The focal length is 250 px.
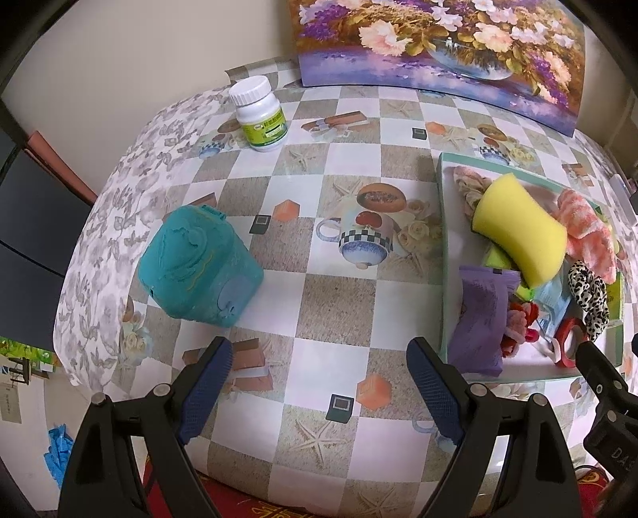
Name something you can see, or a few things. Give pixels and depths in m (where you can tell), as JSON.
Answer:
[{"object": "teal plastic box", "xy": [195, 265], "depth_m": 0.155}, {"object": "sponge", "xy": [518, 233], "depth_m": 0.151}, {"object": "tray", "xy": [449, 255]}, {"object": "white pill bottle", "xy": [261, 114], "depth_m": 0.245}]

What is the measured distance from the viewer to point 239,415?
195 mm

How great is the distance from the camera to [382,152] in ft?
0.896

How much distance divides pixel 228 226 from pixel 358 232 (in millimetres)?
127

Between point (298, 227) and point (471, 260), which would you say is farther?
point (298, 227)

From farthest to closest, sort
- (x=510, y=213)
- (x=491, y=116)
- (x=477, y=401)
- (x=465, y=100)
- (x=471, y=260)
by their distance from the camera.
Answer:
(x=465, y=100), (x=491, y=116), (x=471, y=260), (x=510, y=213), (x=477, y=401)

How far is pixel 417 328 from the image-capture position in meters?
0.199

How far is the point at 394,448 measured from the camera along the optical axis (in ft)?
0.539

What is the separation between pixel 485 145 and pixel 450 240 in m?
0.191

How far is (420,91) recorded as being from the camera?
0.315 meters

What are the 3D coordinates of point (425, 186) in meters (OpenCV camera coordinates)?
(0.122, -0.100, 0.247)

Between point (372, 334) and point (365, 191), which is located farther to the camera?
point (365, 191)

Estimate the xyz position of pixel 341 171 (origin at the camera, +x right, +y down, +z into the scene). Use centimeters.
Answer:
(2.9, -12.1, 27.1)

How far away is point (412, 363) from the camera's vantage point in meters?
0.104

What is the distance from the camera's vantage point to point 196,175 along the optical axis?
1.051ft

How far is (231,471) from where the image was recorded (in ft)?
0.570

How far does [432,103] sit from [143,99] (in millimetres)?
783

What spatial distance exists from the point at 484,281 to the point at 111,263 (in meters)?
0.493
